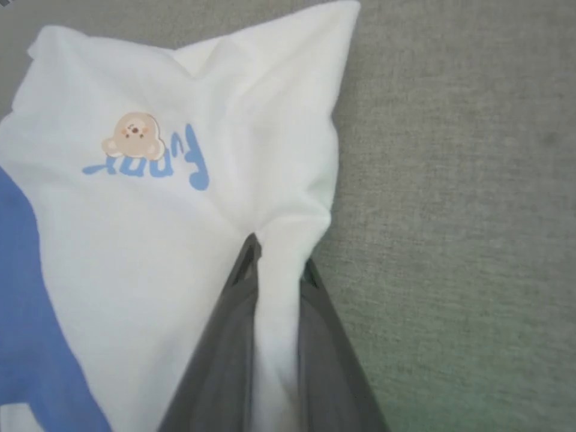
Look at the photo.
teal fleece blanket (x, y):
teal fleece blanket not visible
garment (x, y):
149,239
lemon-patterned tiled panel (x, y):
not in frame
